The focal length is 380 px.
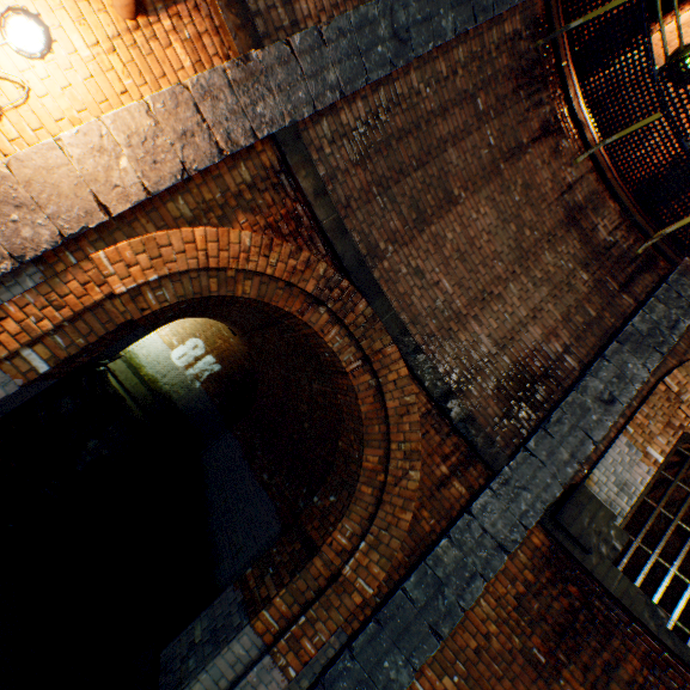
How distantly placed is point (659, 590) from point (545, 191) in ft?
23.2

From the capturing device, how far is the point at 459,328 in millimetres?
5321

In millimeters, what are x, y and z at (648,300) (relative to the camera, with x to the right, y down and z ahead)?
(4762, -699, 6030)

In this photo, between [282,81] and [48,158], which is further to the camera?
[282,81]

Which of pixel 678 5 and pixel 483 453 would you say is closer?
pixel 483 453

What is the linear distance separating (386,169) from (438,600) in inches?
200

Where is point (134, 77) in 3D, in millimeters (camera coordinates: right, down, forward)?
(-1794, -2288, 3185)

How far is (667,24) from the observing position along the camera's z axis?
21.0 ft

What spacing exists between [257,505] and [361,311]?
17.3 ft

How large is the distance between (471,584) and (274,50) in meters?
5.93

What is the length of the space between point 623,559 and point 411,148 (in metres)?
7.96

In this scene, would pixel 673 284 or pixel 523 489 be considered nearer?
pixel 523 489

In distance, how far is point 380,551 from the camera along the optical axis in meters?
4.38

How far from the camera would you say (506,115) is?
5629 millimetres

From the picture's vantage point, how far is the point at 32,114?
9.54 ft

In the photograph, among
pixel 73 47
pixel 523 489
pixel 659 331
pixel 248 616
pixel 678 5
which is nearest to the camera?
pixel 73 47

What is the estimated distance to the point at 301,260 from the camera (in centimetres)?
426

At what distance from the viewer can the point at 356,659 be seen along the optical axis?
4.02 m

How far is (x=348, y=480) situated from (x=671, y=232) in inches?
263

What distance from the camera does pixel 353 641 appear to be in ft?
13.4

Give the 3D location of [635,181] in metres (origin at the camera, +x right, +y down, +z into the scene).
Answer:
(5.19, -2.93, 6.81)

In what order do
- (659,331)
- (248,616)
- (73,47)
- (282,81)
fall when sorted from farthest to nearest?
(659,331) → (248,616) → (282,81) → (73,47)

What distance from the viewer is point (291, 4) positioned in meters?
3.69
